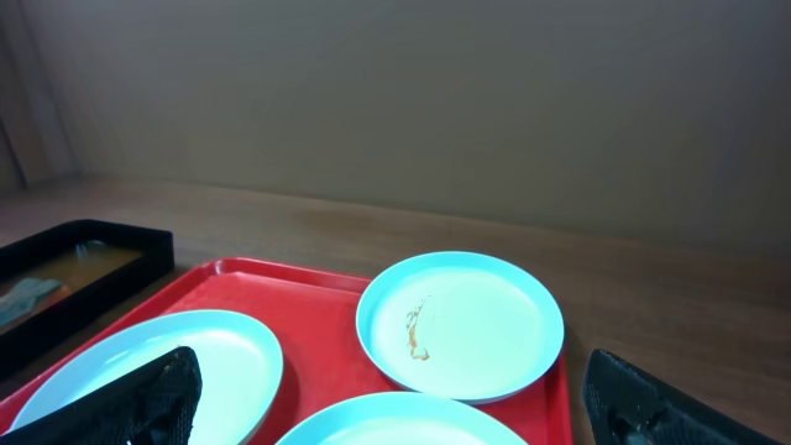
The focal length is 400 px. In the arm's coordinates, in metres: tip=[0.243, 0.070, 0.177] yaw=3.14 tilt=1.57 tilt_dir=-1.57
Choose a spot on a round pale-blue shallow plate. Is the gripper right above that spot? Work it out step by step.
Round pale-blue shallow plate: at (460, 319)
Going straight down, the gripper lands: below the picture
Error right in the picture ≈ 0.065 m
Error up in the picture ≈ 0.251 m
Picture right, in the arm's axes = (cos(yaw), sin(yaw)) = (cos(3.14), sin(3.14)) = (-1.000, 0.002)
Picture up, in the arm's axes = (-sin(yaw), cos(yaw)) = (-0.002, -1.000)
Move = error right × picture right + error up × picture up = 0.065 × (-1.000, 0.002) + 0.251 × (-0.002, -1.000) = (-0.066, -0.251) m
Target = tip + move = (0.243, 0.070) + (-0.066, -0.251) = (0.177, -0.181) m
Distance to move = √((-0.066)² + (-0.251)²) = 0.260 m
Lined up (within 0.02 m)? 0.260 ≥ 0.02, so no
